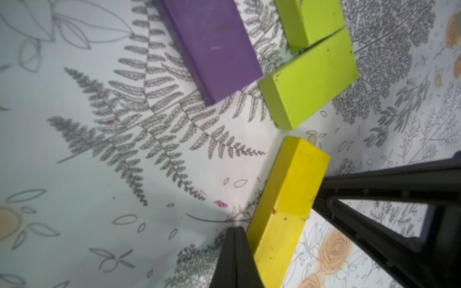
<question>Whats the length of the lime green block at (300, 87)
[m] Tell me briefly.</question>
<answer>It comes to about 0.061 meters.</answer>
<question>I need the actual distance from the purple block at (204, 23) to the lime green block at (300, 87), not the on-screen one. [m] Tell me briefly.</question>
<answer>About 0.054 meters apart.</answer>
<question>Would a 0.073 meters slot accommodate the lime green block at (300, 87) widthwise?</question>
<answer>Yep.</answer>
